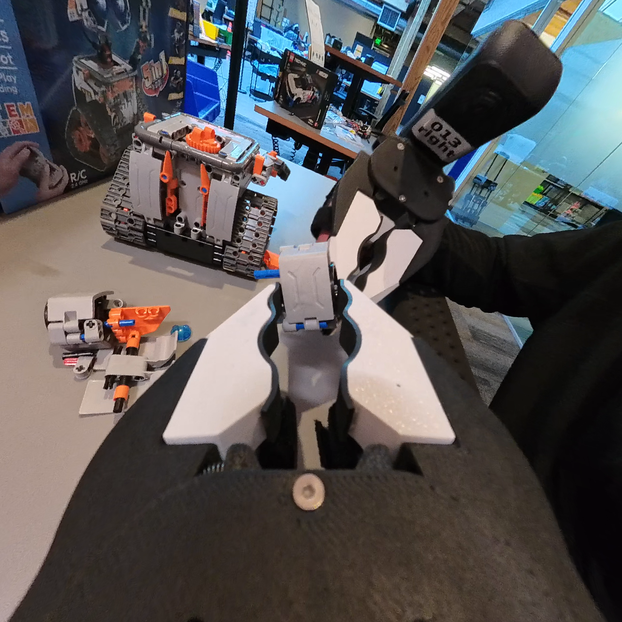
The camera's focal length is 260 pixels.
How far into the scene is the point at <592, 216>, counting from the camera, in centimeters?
296.1 cm
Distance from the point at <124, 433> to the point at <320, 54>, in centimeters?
245.0 cm
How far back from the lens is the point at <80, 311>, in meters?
0.170 m
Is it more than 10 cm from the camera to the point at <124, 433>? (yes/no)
No
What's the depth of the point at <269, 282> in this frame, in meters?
0.310 m
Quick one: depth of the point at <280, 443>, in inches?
7.5 in
